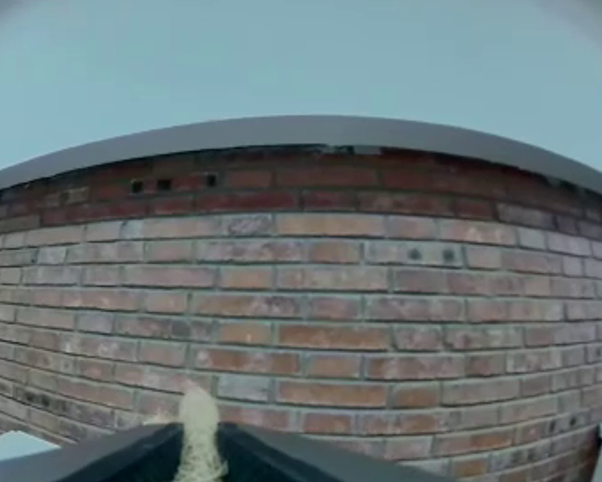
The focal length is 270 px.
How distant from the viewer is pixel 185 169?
1.988ft

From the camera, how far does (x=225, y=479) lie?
0.08m

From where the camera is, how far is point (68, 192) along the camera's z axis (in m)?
0.56

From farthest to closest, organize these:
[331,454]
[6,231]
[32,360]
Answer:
[6,231] → [32,360] → [331,454]

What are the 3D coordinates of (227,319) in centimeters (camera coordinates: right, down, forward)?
(-14.5, 16.1, 51.8)

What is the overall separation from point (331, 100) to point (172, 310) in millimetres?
539

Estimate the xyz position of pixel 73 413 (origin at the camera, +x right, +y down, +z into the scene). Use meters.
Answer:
(-0.524, 0.416, 0.396)

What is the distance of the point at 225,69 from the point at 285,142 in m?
0.20

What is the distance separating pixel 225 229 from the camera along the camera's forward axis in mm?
573

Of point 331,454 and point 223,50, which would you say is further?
point 223,50

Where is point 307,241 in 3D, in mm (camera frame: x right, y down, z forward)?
(13, 2, 585)

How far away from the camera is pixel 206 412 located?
99mm

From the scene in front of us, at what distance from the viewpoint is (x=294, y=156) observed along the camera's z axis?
0.64m

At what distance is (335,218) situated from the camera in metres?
0.61

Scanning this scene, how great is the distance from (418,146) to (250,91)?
37.6 centimetres

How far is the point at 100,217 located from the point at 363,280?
64.6 cm

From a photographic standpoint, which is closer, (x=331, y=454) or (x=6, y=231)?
(x=331, y=454)

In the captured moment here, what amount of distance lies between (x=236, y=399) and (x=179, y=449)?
0.47 metres

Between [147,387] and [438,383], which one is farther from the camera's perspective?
[438,383]

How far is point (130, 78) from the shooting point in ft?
1.68

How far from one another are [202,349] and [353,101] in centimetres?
58.2

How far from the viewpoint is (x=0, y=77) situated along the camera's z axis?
51.8 centimetres

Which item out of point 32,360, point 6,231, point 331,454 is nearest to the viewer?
point 331,454
